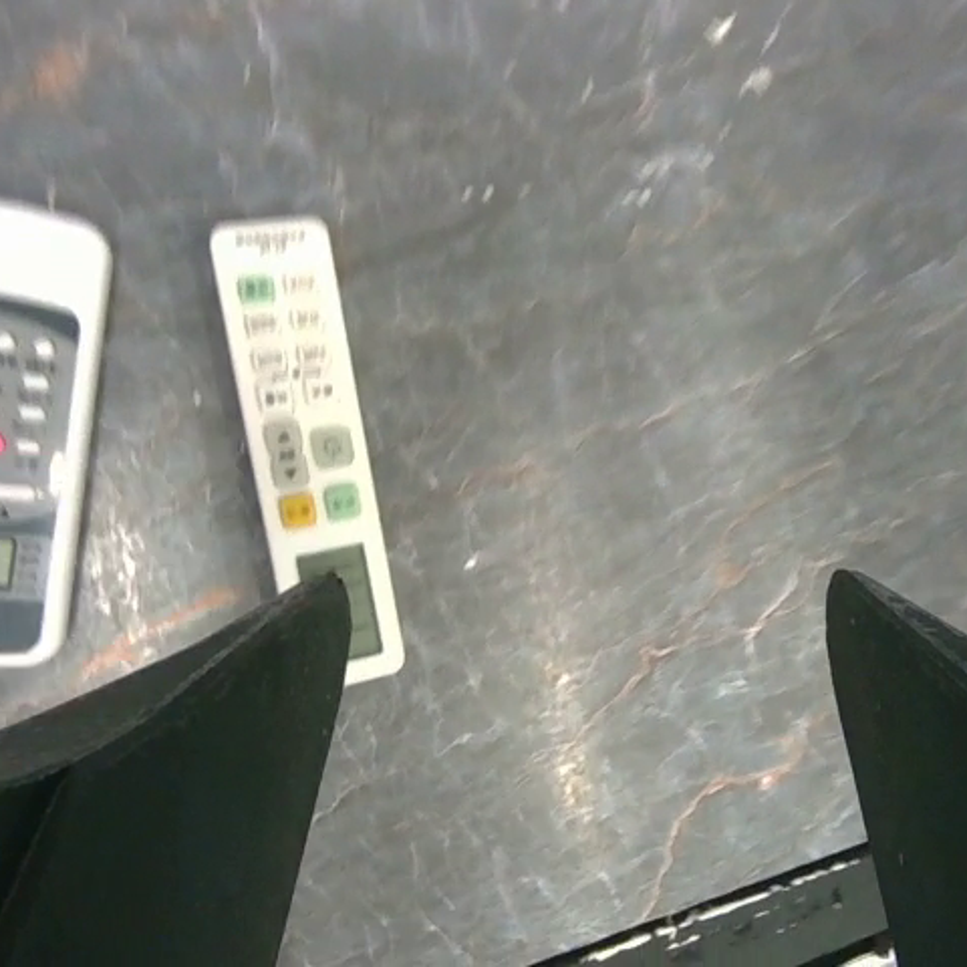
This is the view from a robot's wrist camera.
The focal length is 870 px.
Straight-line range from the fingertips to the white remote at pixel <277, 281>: 6.8 inches.
